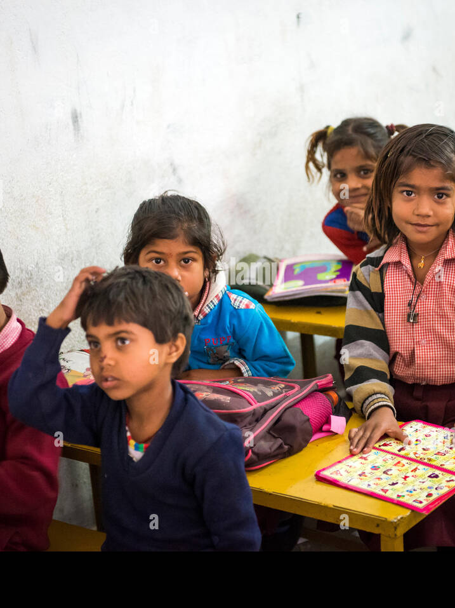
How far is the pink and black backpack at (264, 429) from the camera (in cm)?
202.5
